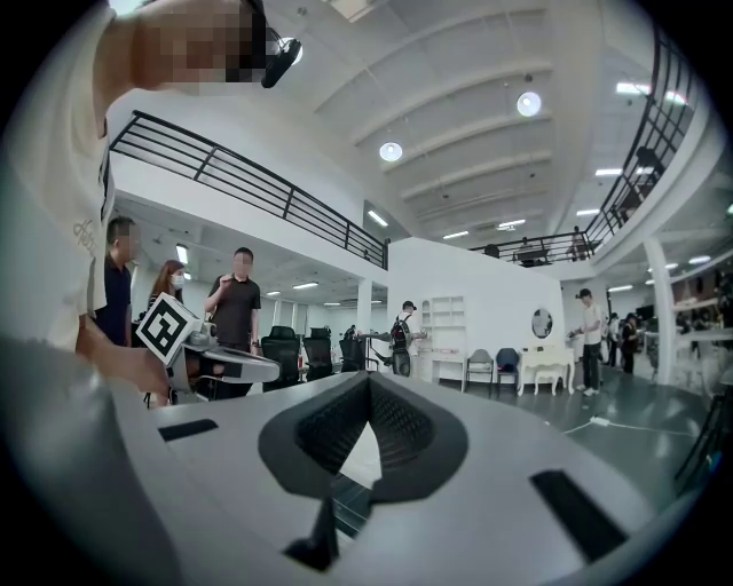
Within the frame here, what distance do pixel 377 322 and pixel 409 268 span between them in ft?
10.649

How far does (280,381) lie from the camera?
1836mm

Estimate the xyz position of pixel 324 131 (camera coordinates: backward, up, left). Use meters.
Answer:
(-3.427, 4.066, 1.113)

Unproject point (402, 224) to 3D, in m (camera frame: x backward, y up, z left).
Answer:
(-6.202, 2.442, -1.290)

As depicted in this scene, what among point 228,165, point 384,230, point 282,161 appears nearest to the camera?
point 228,165

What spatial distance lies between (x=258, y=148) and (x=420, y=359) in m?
5.141

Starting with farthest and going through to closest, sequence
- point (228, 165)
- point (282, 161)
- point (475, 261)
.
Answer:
point (475, 261)
point (282, 161)
point (228, 165)

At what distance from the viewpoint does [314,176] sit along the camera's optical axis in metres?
3.354

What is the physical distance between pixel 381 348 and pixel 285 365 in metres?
1.692

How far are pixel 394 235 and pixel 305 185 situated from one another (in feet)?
14.941

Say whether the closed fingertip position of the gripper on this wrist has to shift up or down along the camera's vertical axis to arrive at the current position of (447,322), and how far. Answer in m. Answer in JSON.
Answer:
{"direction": "down", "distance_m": 0.642}

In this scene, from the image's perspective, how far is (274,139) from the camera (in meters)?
2.516

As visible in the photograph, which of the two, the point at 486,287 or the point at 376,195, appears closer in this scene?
the point at 486,287

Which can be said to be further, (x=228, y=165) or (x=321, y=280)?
(x=321, y=280)

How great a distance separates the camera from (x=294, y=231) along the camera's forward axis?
2.663 metres

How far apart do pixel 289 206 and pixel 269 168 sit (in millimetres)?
846

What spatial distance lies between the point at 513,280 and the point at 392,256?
307.9 cm

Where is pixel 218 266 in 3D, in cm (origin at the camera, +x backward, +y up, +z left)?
(-370.2, 62.6, 395.9)

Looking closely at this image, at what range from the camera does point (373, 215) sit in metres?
6.100

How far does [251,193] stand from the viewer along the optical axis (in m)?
2.217

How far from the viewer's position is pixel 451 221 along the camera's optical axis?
7.135 metres

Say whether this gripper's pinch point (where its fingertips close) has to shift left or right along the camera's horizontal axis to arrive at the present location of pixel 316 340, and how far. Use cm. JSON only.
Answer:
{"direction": "left", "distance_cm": 75.1}

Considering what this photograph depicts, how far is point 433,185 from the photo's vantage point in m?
5.334

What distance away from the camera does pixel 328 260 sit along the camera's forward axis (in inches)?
126.70

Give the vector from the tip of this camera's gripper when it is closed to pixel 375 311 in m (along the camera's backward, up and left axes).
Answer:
(-6.985, -0.863, -0.291)

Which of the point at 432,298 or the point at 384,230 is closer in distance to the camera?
the point at 432,298

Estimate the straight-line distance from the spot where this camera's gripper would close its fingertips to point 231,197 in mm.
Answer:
2836
